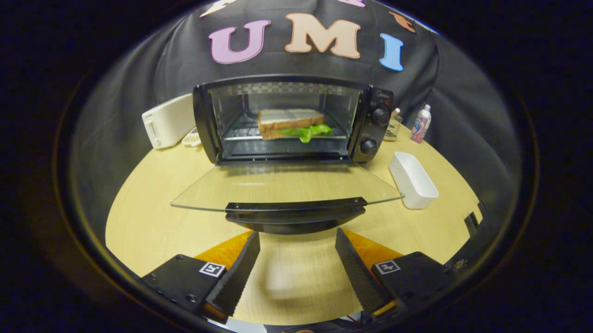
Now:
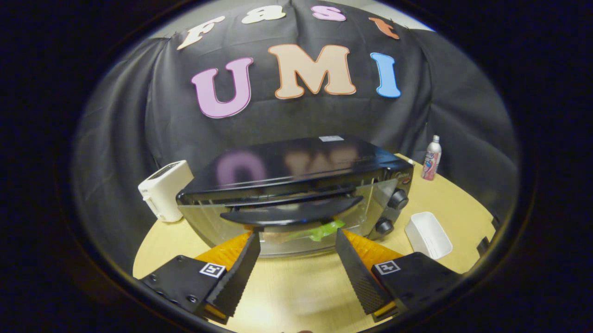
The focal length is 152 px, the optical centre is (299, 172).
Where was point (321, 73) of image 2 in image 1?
[330, 38]
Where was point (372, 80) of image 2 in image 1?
[377, 53]
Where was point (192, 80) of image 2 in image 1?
[210, 36]
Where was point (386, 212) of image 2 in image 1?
[369, 127]
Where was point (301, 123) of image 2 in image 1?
[304, 74]
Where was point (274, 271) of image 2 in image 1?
[261, 179]
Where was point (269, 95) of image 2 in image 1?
[279, 48]
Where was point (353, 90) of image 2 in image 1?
[357, 56]
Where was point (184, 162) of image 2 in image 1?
[189, 94]
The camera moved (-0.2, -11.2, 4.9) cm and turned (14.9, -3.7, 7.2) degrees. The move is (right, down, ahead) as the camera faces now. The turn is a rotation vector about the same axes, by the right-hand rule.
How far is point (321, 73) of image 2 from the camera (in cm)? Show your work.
In image 1: (330, 38)
Lens distortion: too large to triangulate
Depth ~ 49.9 cm
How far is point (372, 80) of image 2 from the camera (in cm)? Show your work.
In image 1: (377, 53)
Lens distortion: too large to triangulate
Depth ~ 52.8 cm
